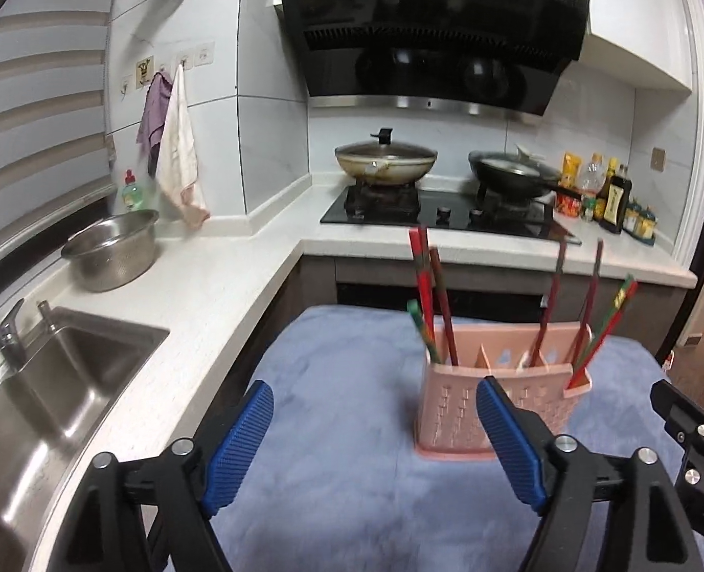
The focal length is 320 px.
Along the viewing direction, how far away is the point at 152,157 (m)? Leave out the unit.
0.64

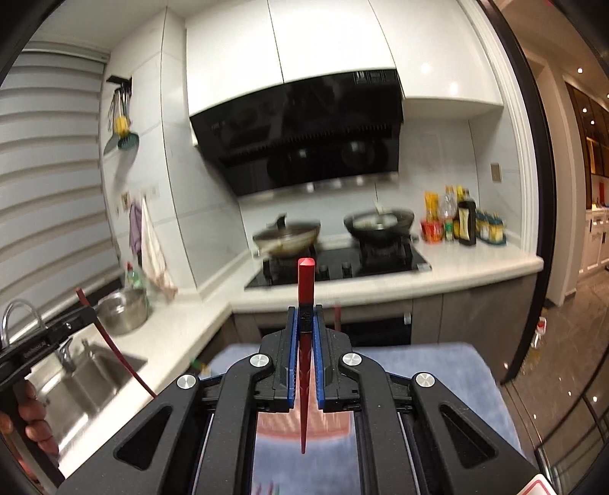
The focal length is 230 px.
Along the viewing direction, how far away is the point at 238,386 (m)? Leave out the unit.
0.06

